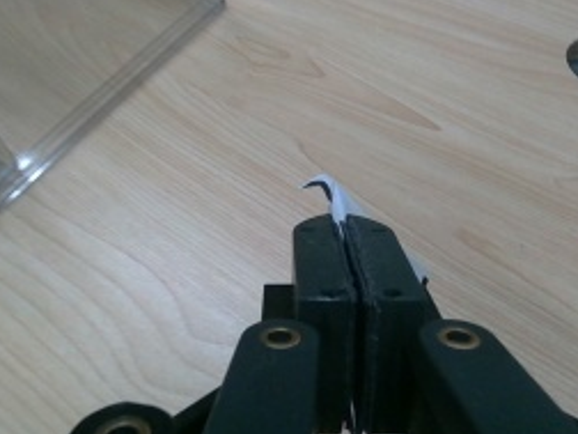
> Depth of the surface at (363, 26) minus depth of the surface at (377, 191), in cm?
Just about 6.4 centimeters.
> Depth of the surface at (47, 235) minus depth of the surface at (349, 228), in cm?
Just about 12.4 centimeters.
> Depth of the surface at (97, 113) minus depth of the surface at (420, 235), in cm?
Just about 4.1 centimeters.
> Need depth of the surface at (166, 138) from the camera. I need it in cm.
The depth is 26.2 centimeters.
> Find the distance between the surface at (377, 191) and the surface at (349, 228). I need it in cm.
My estimate is 13.9 centimeters.
> What's the distance between the surface at (363, 26) and the surface at (166, 138), in cm?
My estimate is 14.2 centimeters.
